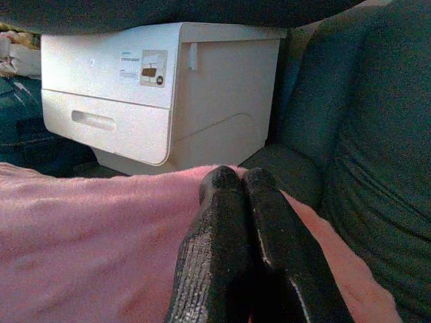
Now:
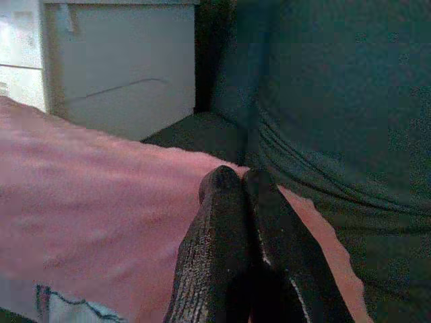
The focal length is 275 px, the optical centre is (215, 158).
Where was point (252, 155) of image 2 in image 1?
[336, 193]
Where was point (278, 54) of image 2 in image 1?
[373, 92]
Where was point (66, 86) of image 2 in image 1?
[182, 124]
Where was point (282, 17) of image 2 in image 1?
[377, 55]
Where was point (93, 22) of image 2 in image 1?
[211, 59]
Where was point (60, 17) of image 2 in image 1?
[189, 56]
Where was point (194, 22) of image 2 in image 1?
[277, 56]
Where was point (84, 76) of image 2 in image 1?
[196, 113]
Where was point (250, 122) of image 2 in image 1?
[329, 158]
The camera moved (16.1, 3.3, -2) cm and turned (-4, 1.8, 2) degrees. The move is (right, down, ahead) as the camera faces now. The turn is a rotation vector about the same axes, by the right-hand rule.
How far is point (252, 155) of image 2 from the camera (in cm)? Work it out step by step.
Same point in image 1: (336, 193)
Lens distortion: small
Without the rotation = (336, 193) rotated by (4, -1.8, -2) degrees = (326, 169)
Parallax in x = 326 − 252 = 74 px
Pixels from centre = 326 − 215 = 111 px
Depth = (focal length × move right − pixels from centre × move ahead) / parallax = (275 × 16.1 − 111 × (-2)) / 74 = (4427.5 − (-222)) / 74 = 4649.5 / 74 = 62.8 cm
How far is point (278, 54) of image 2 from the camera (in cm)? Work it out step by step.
Same point in image 1: (373, 92)
Lens distortion: small
Without the rotation = (373, 92) rotated by (4, -1.8, -2) degrees = (362, 67)
Parallax in x = 362 − 278 = 84 px
Pixels from centre = 362 − 215 = 147 px
Depth = (focal length × move right − pixels from centre × move ahead) / parallax = (275 × 16.1 − 147 × (-2)) / 84 = (4427.5 − (-294)) / 84 = 4721.5 / 84 = 56.2 cm
